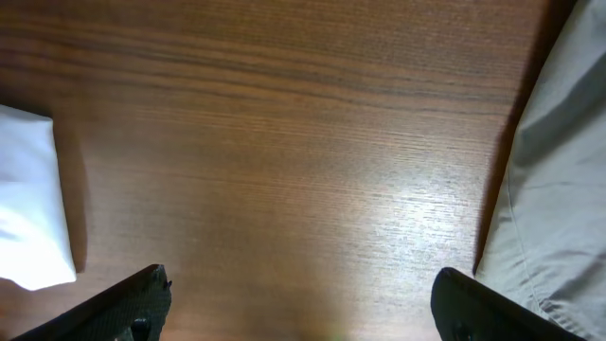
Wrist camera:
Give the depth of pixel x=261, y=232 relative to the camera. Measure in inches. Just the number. 10.6
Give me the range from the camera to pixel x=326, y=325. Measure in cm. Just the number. 31.8
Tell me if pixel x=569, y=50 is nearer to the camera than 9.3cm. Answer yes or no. no
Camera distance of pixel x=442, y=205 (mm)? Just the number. 252
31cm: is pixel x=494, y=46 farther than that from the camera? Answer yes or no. no
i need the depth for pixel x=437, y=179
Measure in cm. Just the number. 24.2
